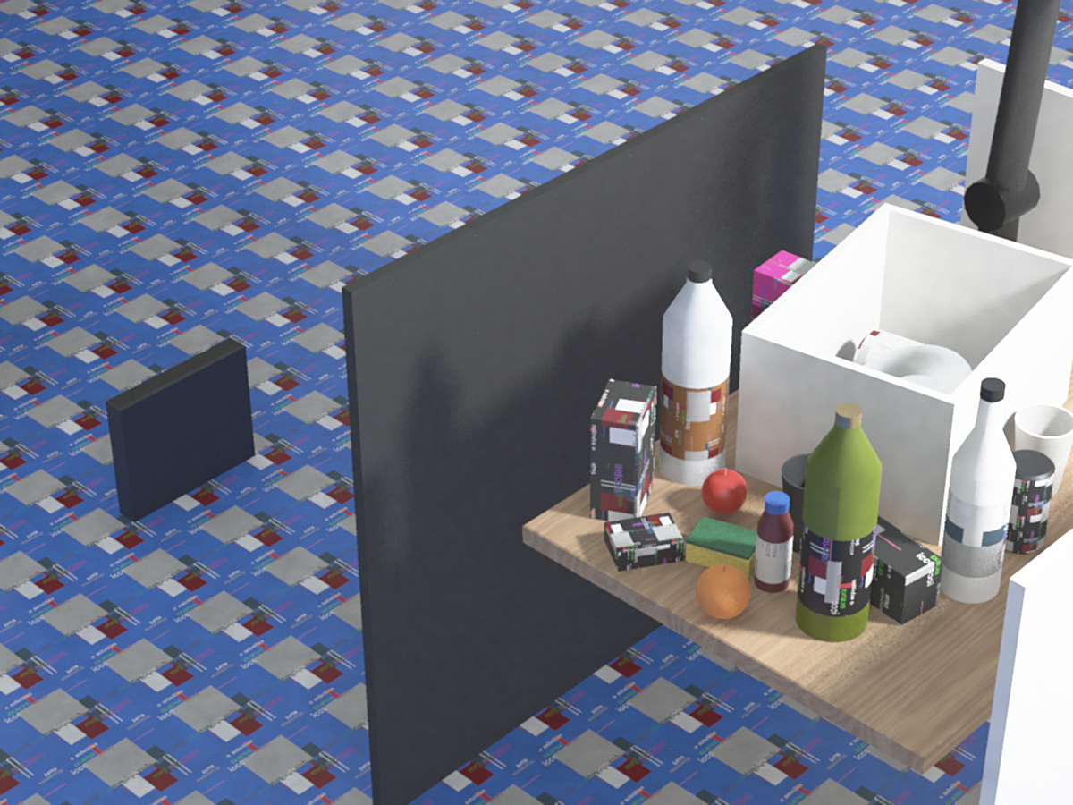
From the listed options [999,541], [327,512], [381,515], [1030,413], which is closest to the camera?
[999,541]

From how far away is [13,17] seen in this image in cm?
604.2

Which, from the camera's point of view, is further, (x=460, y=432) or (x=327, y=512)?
(x=327, y=512)

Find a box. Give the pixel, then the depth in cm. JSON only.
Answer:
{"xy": [644, 541], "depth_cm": 298.4}

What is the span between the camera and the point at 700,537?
9.789 feet

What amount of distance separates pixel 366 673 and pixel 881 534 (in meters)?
0.910

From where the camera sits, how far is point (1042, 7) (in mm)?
3206

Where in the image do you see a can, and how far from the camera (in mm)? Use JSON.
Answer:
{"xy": [1029, 502], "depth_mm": 2957}

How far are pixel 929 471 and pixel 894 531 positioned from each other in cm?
10.0

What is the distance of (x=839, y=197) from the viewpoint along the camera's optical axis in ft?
17.214

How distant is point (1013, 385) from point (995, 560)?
0.282 m

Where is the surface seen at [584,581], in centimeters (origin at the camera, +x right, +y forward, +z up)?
(7.7, 379.1, -28.7)

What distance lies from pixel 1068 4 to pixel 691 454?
3.365 m

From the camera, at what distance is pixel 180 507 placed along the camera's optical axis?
430.9 centimetres

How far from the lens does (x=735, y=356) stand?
3.859 m

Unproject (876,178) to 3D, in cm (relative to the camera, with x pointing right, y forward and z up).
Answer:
(76.4, 531.7, 50.3)

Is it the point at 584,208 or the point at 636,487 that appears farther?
the point at 584,208

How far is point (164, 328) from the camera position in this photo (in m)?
4.812

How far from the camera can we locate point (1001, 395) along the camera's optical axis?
9.132ft
